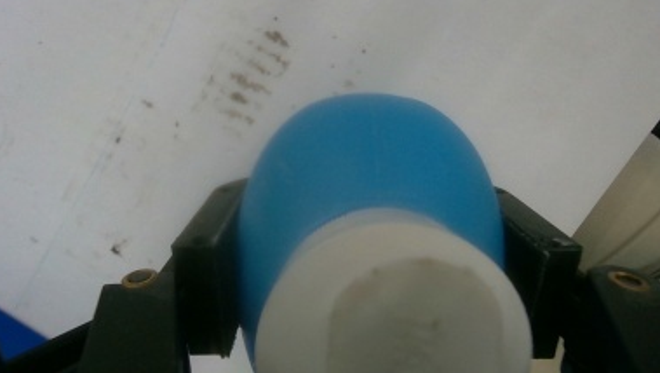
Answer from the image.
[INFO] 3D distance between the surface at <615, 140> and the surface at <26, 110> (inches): 15.4
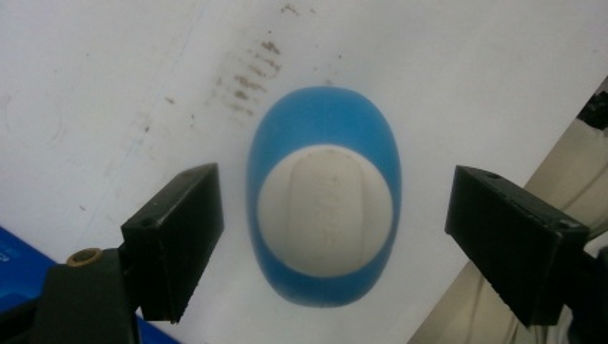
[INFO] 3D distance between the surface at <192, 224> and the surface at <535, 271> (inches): 3.4
